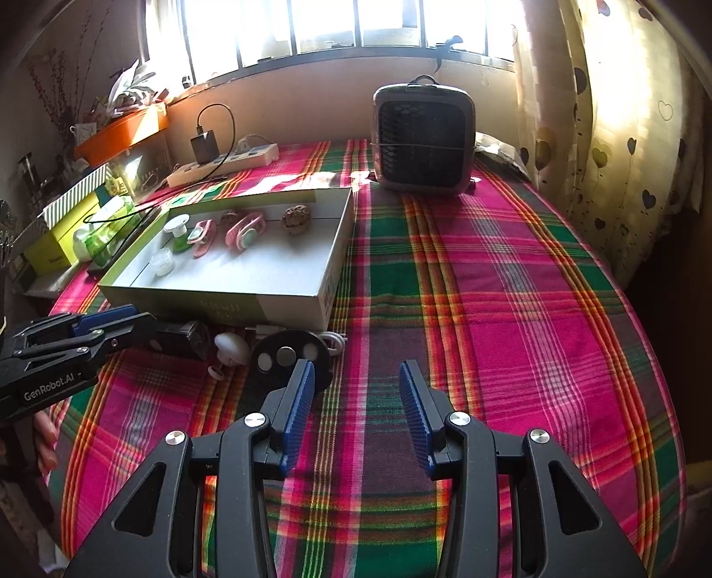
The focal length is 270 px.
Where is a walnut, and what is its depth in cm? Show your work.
Location: (297, 217)
Edge pixels: (281, 219), (311, 219)
Size in pixels = 311 - 281 = 30 px
Physical size ≈ 2.7 cm
Depth = focal length · physical size / size in pixels = 270 · 2.7 / 30 = 24.3 cm
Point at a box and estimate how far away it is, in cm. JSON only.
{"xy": [283, 282], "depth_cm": 21.2}
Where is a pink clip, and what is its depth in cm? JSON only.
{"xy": [204, 233], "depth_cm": 24.9}
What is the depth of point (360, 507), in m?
0.10
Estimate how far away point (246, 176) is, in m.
0.41
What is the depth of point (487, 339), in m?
0.16
